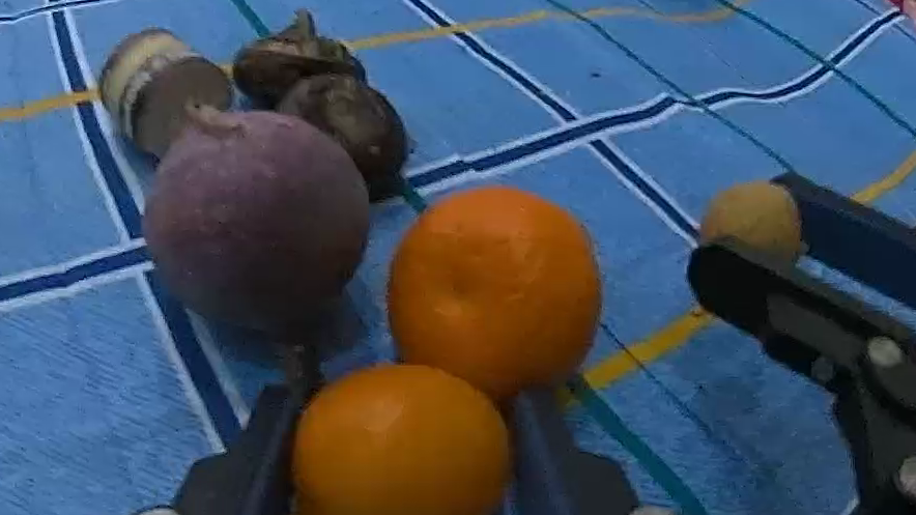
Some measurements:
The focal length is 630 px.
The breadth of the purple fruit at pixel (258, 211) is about 1.8 in.
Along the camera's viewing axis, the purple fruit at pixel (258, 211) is 4.7 in out.
